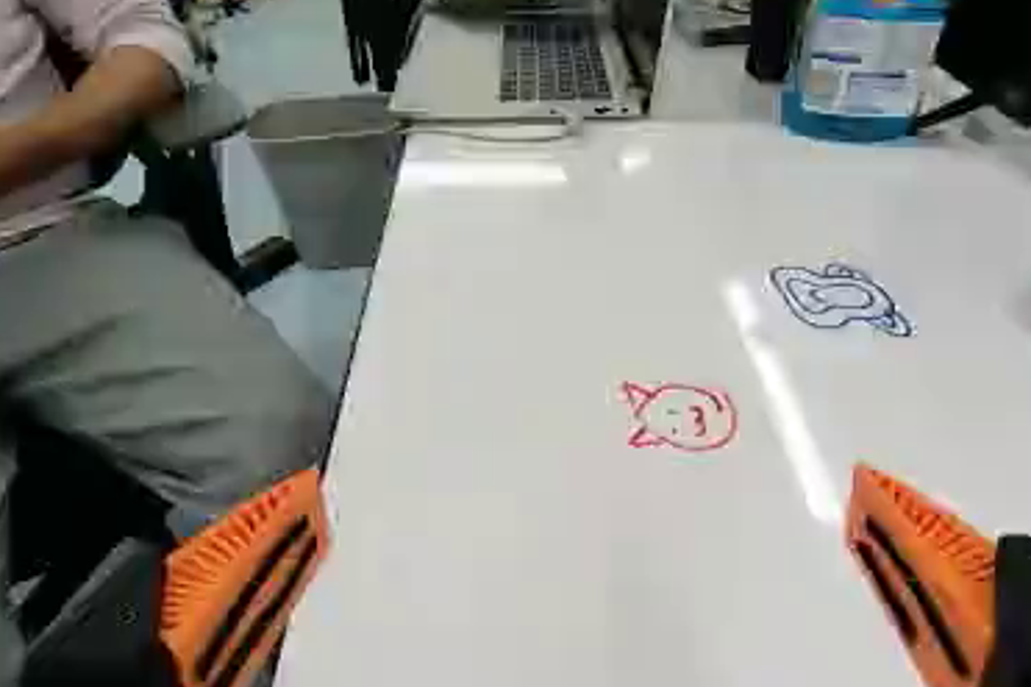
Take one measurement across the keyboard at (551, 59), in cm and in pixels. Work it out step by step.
True size ≈ 9.7 cm
Edge pixels: (504, 59), (601, 59)
Size in pixels = 601 - 504 = 97 px
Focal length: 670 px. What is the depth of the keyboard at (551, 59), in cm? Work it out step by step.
Distance from the camera = focal length · true size / size in pixels = 670 · 9.7 / 97 = 67.0 cm
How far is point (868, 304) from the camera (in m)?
0.384
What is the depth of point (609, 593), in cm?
24.3
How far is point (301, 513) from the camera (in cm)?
16.8
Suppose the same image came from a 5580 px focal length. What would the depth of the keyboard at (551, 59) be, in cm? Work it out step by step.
Distance from the camera = focal length · true size / size in pixels = 5580 · 9.7 / 97 = 558.0 cm
